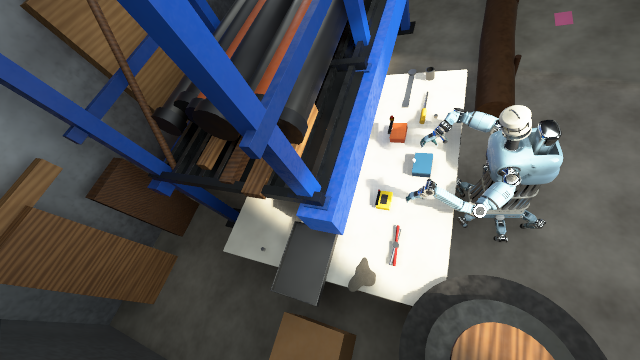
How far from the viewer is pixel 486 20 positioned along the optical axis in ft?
10.968

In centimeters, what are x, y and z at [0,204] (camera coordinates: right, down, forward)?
(-264.2, 20.3, 222.3)

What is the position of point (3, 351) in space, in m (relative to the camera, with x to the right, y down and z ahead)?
(-2.368, 1.283, 2.011)

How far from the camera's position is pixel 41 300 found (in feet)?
9.118

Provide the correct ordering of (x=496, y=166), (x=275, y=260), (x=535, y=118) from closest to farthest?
(x=496, y=166) → (x=275, y=260) → (x=535, y=118)

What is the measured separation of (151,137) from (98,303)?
213.8 cm

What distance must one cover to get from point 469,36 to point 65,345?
18.775ft

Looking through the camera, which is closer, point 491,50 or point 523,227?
point 523,227

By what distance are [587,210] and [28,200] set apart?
4.793 m

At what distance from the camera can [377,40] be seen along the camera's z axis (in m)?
2.491

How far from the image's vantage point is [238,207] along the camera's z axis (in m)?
3.608

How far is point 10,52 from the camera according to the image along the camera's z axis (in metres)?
2.421

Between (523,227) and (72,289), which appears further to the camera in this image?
(72,289)

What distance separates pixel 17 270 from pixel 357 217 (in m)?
2.814

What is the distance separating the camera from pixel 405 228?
6.228ft

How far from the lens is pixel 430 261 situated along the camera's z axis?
1740 mm

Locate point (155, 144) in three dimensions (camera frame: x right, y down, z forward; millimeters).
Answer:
(-2251, -486, 3679)

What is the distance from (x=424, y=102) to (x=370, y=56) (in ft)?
2.079

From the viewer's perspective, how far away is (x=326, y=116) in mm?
2201

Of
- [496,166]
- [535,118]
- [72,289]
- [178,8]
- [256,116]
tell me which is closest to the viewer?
[178,8]

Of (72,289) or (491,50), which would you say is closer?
(72,289)

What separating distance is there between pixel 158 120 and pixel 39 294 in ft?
7.581

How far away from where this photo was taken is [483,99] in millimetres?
2775
